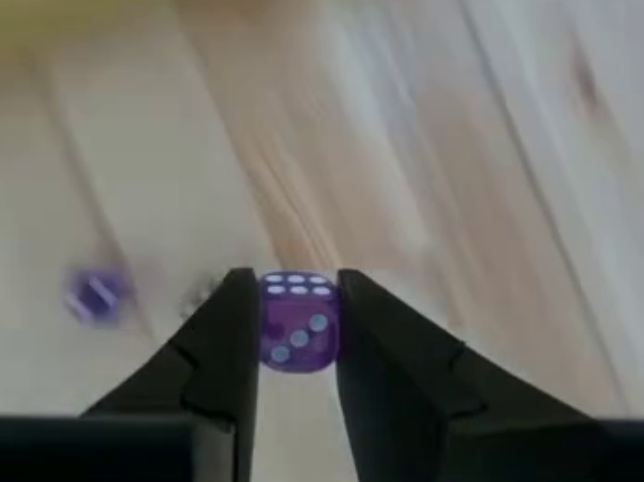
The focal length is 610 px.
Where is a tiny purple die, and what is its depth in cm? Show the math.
Position in the image: (298, 293)
Endpoints: (298, 272), (298, 373)
Size in pixels = 373 − 272 = 101 px
Actual size ≈ 1.6 cm
Depth = focal length × actual size / size in pixels = 610 × 1.6 / 101 = 9.7 cm
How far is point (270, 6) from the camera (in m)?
0.18
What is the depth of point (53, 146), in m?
0.18
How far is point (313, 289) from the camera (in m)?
0.10
